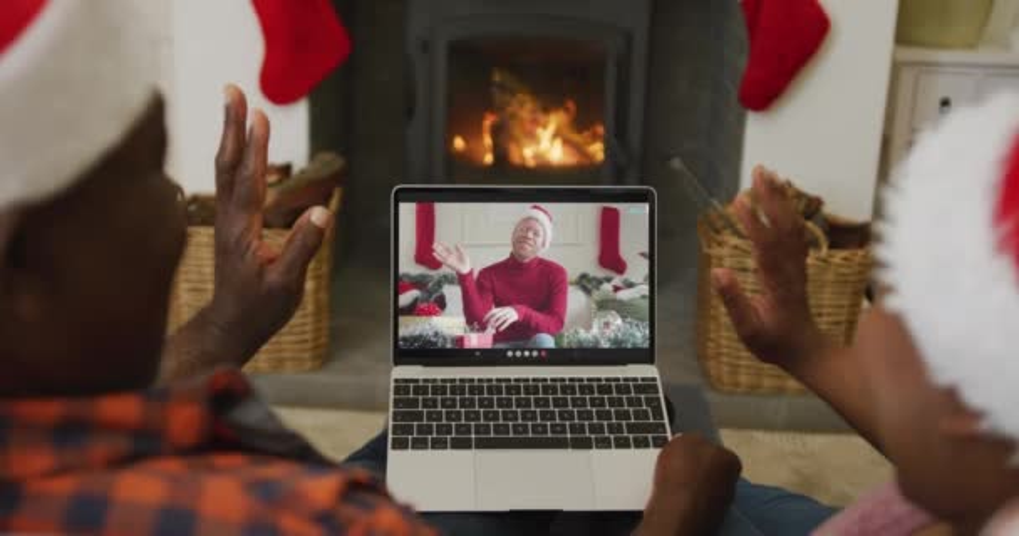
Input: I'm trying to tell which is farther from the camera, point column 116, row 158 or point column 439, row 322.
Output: Point column 439, row 322
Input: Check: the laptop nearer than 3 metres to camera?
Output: Yep
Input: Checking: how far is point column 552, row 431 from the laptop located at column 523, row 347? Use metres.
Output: 0.14 metres
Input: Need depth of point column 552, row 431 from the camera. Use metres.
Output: 1.87 metres
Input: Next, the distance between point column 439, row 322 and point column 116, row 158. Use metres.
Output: 0.78 metres
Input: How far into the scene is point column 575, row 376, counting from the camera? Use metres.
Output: 1.96 metres
